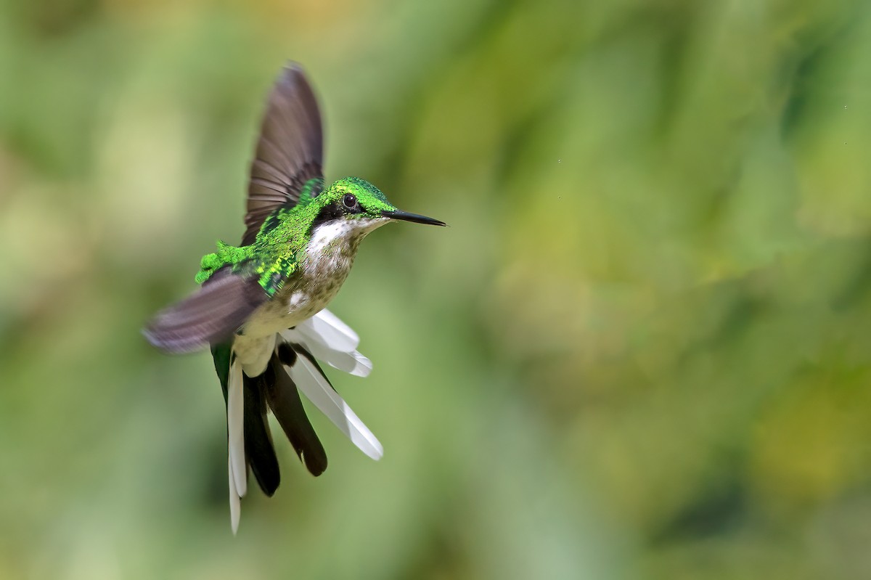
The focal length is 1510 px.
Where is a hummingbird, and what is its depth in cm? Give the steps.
Pixel: (282, 295)
Opposite edges: (234, 532), (303, 72)
Span in pixels = sqrt((303 - 234)**2 + (532 - 72)**2) = 465 px
True span ~ 12.5 cm
Depth = focal length * true span / span in pixels = 1510 * 12.5 / 465 = 40.6 cm
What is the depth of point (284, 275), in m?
0.376
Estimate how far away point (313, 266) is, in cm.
37.1
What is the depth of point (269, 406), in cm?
43.9
